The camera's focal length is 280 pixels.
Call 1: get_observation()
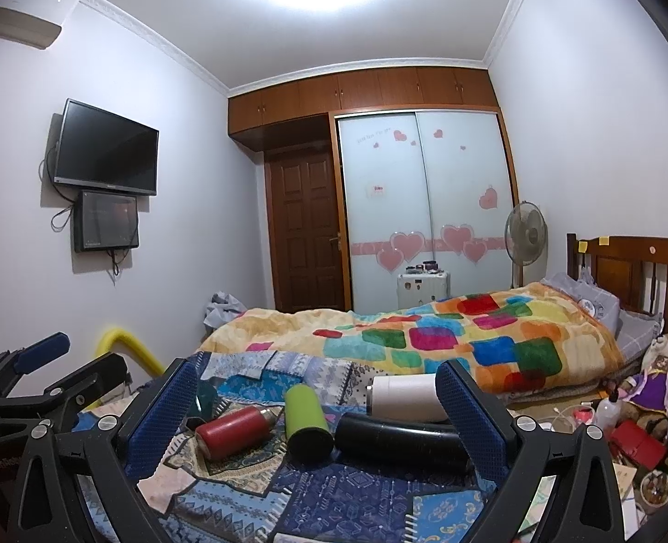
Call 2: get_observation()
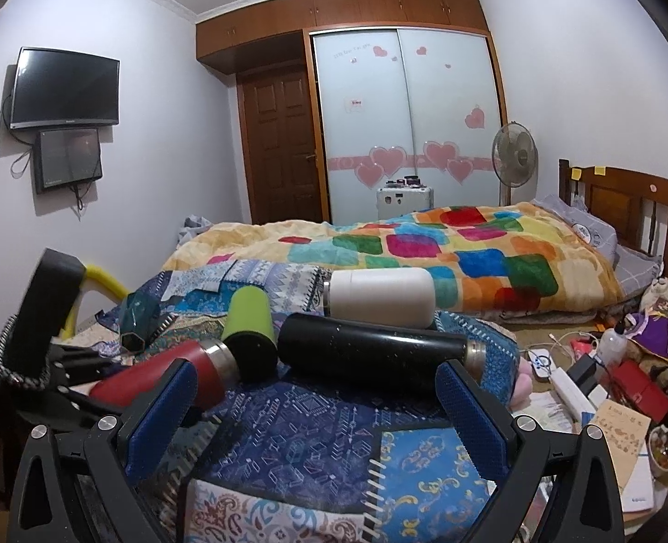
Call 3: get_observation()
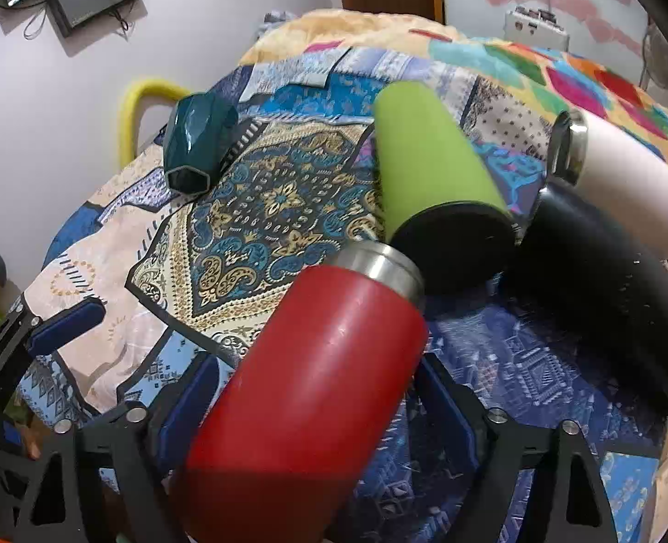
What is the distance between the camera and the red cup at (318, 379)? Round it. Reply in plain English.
8 cm, roughly.

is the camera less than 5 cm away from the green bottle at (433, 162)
No.

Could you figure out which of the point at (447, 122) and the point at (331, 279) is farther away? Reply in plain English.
The farther one is the point at (447, 122).

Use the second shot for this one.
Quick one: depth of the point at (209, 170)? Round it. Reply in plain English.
Somewhere near 225 cm.

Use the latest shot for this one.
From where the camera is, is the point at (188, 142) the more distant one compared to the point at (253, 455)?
Yes.

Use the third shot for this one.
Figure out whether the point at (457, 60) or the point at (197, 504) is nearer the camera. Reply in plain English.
The point at (197, 504) is the nearer one.

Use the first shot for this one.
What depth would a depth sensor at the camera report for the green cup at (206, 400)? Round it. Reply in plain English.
44 cm, roughly.

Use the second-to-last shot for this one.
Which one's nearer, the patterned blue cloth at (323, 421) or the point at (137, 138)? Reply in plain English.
The nearer one is the patterned blue cloth at (323, 421).

